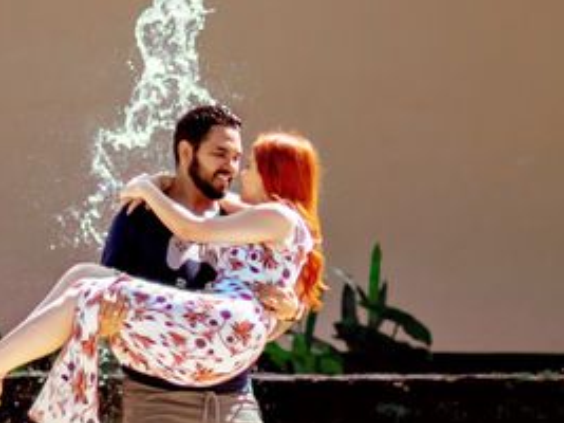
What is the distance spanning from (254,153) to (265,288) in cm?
30

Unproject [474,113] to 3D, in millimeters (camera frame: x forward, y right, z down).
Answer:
(18969, 885, -452)

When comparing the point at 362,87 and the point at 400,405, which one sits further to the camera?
the point at 362,87

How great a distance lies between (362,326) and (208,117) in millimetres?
6980

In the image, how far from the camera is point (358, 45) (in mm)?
18989

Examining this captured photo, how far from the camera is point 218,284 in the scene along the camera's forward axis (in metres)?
8.96

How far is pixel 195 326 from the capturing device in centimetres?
871

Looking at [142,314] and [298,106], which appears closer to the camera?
[142,314]

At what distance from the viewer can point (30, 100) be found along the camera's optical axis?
1892cm

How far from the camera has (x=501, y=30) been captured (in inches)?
749

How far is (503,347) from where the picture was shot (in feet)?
61.5

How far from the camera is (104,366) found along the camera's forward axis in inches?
619

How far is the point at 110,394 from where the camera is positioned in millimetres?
14810

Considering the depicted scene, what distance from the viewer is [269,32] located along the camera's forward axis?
1896cm

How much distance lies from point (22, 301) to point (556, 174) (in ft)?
8.27

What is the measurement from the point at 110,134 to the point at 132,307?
10078mm

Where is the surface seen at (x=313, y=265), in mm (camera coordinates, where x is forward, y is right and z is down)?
(9334, 72, 122)

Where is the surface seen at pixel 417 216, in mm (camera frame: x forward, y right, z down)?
(18904, 621, 24)

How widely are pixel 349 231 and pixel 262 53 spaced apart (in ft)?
2.99

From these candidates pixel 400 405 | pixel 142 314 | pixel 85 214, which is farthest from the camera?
pixel 85 214

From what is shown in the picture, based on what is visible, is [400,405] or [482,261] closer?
[400,405]

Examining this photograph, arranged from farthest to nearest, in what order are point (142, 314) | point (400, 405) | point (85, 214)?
point (85, 214), point (400, 405), point (142, 314)

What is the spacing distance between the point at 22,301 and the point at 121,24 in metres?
1.37
